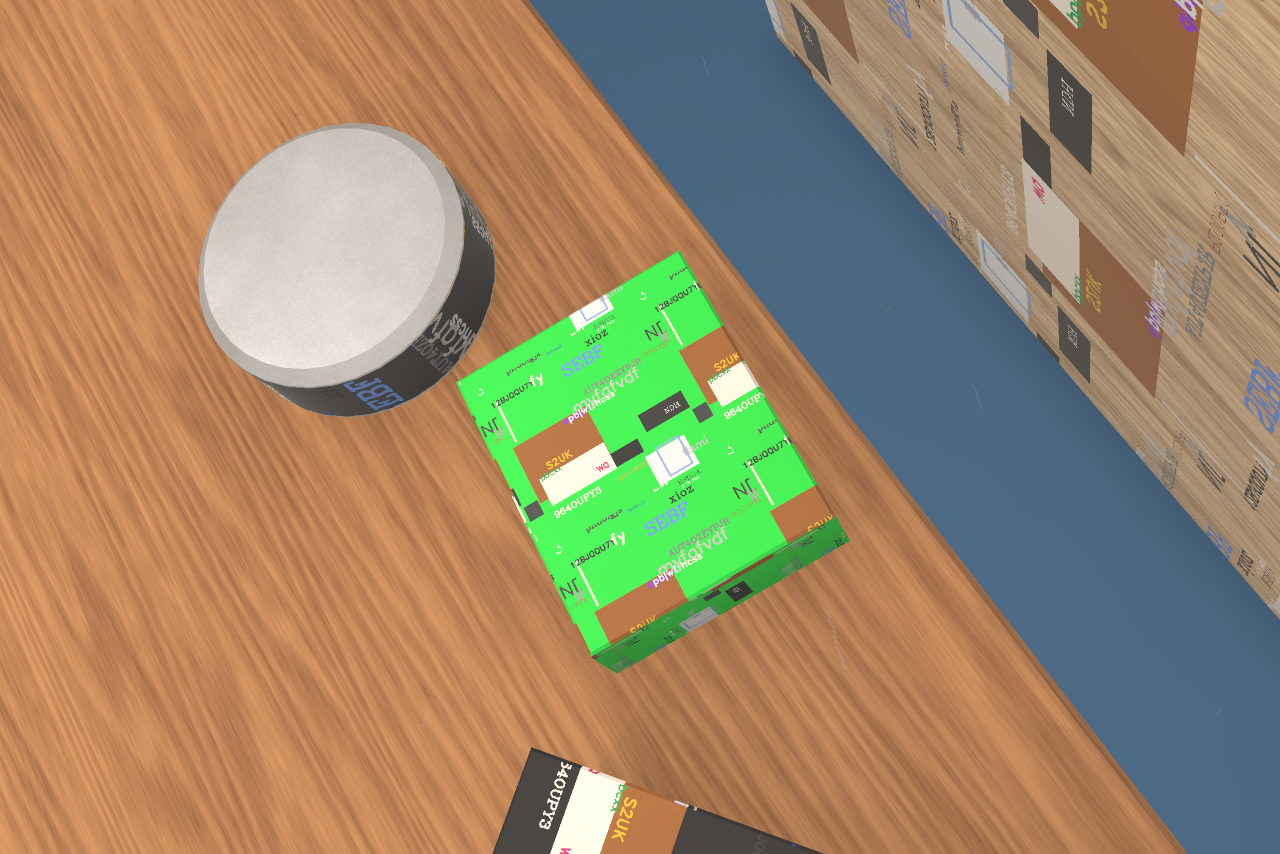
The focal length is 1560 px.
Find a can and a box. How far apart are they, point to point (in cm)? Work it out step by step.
Can: pixel (347, 270), depth ≈ 45.0 cm
Box: pixel (648, 465), depth ≈ 41.5 cm
Difference in the image plane ≈ 10.3 cm
Depth difference = 45.0 − 41.5 = 3.5 cm
Distance = √(difference in the image plane² + depth difference²) = √(10.3² + 3.5²) = 10.9 cm
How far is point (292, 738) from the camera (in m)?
0.446
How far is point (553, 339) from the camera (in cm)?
43.4
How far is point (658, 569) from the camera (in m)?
0.405
